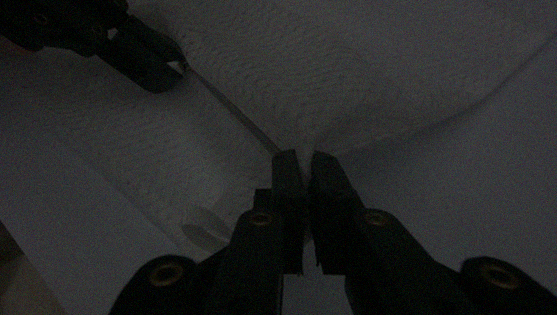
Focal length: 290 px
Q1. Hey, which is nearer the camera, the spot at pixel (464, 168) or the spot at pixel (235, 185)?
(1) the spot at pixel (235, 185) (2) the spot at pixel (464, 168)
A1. (1) the spot at pixel (235, 185)

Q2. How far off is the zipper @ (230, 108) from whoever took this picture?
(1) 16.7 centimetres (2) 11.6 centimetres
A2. (1) 16.7 centimetres

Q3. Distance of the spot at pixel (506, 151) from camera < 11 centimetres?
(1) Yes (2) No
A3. (2) No

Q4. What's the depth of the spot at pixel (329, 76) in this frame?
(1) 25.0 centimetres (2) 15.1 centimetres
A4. (2) 15.1 centimetres

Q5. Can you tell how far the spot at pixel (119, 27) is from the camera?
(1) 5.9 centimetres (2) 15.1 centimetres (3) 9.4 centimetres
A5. (2) 15.1 centimetres

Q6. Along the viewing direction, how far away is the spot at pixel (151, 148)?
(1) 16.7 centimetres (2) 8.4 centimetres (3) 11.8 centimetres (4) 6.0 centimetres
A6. (1) 16.7 centimetres

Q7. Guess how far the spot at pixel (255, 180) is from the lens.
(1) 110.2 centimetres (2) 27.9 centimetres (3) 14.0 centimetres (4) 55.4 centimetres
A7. (3) 14.0 centimetres

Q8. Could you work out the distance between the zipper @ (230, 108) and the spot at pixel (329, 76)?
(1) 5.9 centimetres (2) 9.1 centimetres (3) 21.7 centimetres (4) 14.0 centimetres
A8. (1) 5.9 centimetres

